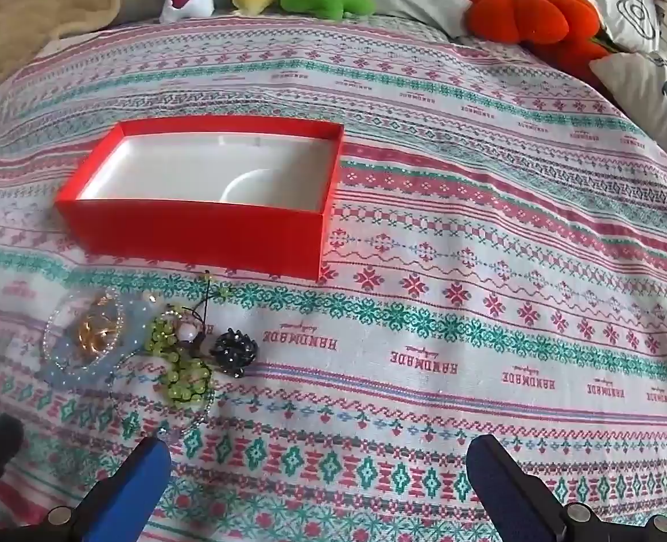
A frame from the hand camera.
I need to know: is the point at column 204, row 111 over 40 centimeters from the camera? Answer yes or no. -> No
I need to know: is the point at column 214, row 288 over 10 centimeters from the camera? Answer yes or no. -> Yes
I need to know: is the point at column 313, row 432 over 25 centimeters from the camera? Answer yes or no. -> No
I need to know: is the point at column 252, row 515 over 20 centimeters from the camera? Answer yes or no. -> No
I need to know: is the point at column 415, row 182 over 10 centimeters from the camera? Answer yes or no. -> Yes
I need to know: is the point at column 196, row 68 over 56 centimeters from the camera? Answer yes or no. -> No
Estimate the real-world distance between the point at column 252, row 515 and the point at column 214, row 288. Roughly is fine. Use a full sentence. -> The real-world distance between the point at column 252, row 515 and the point at column 214, row 288 is approximately 13 centimeters.
